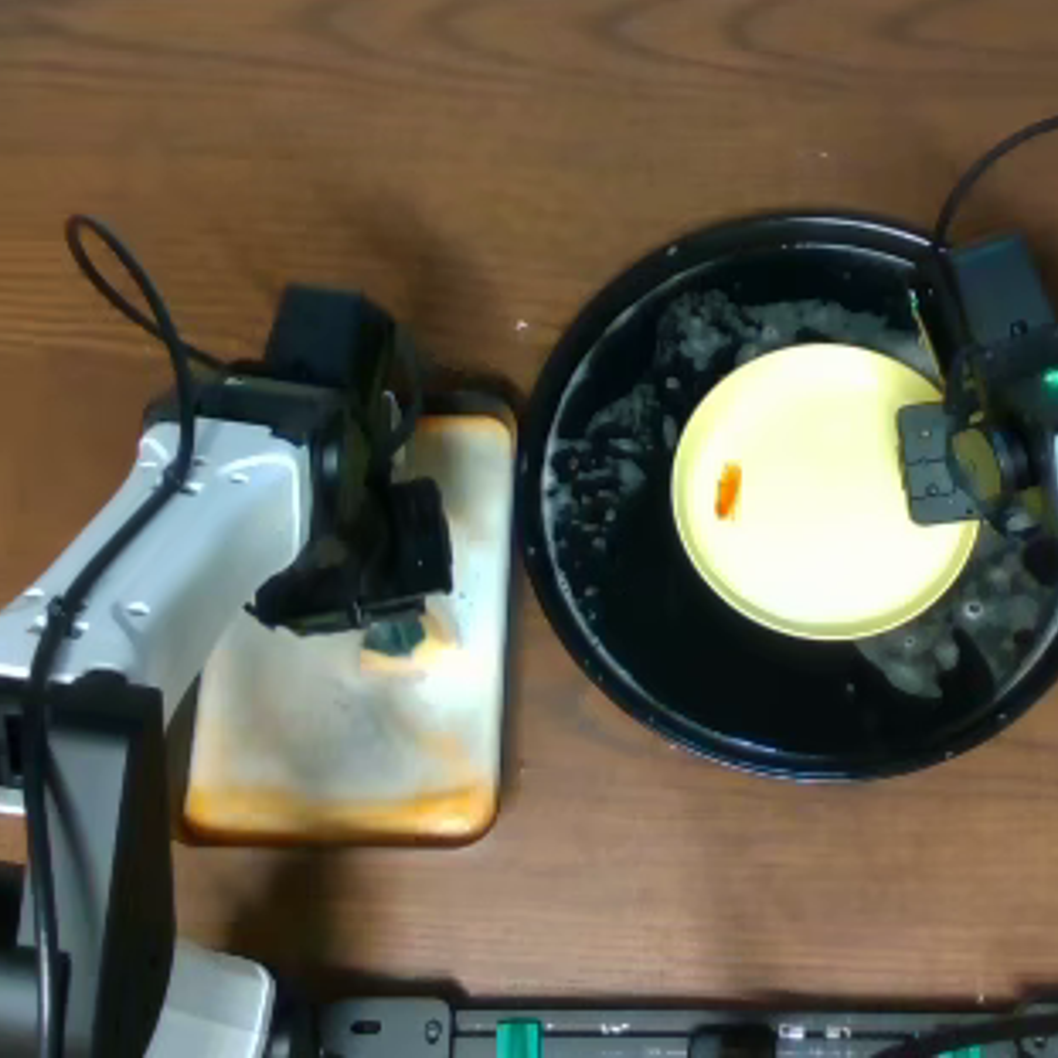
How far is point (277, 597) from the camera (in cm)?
80.9
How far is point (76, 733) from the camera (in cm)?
44.2
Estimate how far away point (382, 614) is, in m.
0.82
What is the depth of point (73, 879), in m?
0.44
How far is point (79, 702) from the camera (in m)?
0.45
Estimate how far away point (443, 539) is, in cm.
80.4
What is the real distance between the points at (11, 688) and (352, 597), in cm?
32.8
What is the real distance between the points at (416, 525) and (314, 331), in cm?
13.5
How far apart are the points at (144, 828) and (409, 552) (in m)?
0.35
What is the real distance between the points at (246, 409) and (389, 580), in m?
0.19
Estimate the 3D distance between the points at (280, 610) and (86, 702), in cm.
35.6
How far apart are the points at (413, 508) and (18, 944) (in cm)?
39.2
